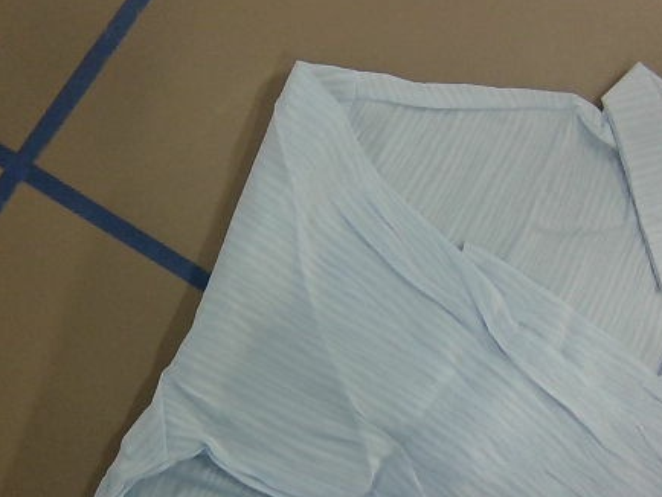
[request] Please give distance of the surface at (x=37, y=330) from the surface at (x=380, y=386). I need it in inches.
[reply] approx. 6.9 inches
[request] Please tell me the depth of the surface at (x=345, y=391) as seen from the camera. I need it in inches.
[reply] approx. 14.5 inches
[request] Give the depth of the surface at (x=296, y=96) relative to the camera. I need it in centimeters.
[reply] approx. 38.6 centimeters
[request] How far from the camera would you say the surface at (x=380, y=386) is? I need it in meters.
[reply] approx. 0.374 meters
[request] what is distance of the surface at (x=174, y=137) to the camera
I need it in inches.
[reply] approx. 14.3 inches
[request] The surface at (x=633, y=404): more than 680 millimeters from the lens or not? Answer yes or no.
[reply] no
